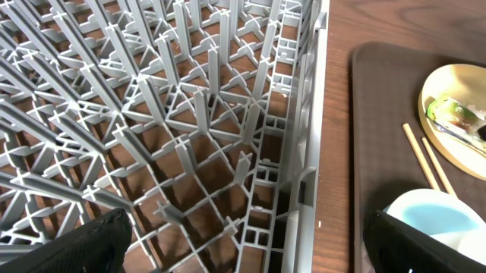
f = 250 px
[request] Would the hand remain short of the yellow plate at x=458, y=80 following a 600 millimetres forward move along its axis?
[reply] Nope.
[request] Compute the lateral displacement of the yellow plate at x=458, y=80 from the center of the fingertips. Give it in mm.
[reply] 318 millimetres right.
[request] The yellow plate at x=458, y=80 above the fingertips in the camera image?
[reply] Yep.
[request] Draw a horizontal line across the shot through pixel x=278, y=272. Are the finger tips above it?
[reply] Yep.
